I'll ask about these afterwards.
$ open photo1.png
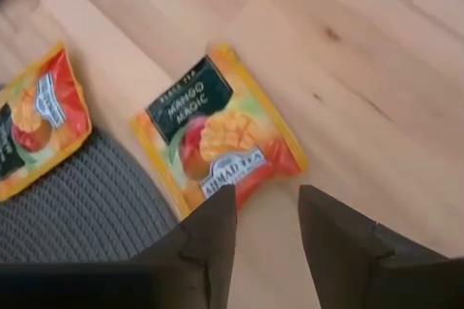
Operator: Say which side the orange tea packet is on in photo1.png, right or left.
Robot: left
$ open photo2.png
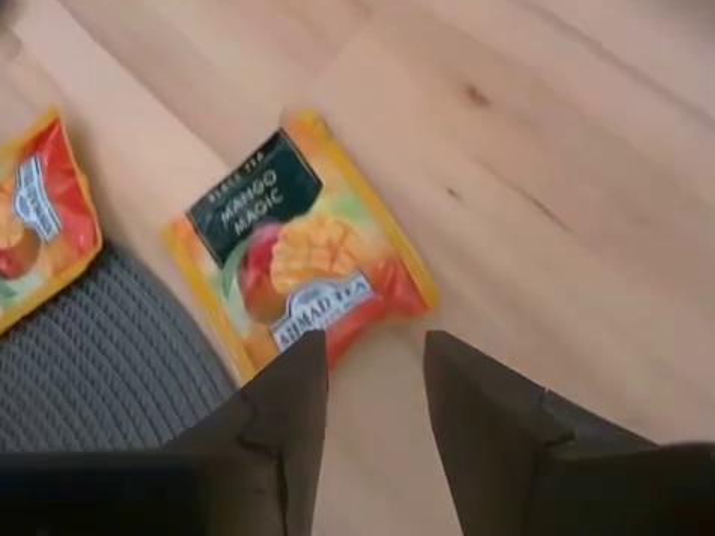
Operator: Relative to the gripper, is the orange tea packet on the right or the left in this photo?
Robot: left
